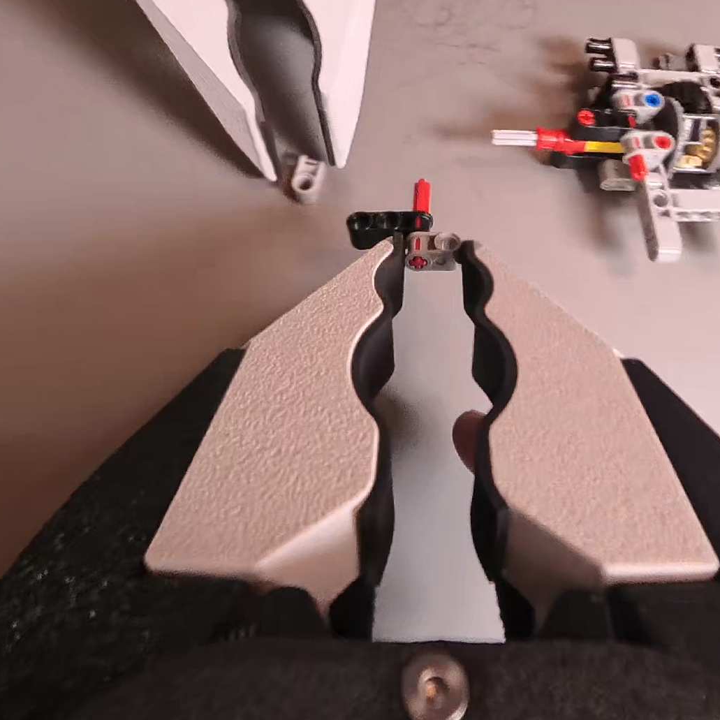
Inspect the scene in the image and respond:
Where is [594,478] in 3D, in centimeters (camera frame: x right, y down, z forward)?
(3.1, 1.5, 7.2)

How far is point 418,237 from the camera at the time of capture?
0.14m

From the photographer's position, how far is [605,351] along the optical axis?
0.09 m

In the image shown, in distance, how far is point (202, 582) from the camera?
0.07 metres

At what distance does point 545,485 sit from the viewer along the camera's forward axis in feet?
0.24

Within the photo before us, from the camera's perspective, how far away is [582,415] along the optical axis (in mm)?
80

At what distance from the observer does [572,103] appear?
0.627 ft

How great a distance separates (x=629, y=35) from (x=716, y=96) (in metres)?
0.05

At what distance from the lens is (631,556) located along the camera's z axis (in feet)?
0.21

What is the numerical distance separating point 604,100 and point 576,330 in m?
0.12

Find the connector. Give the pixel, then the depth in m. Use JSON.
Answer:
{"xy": [305, 181], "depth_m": 0.184}

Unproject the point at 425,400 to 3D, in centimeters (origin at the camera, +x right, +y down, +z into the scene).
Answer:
(2.2, 1.1, 17.2)

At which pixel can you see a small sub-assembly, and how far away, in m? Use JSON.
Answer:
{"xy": [424, 250], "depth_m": 0.144}

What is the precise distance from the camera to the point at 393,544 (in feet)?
0.54
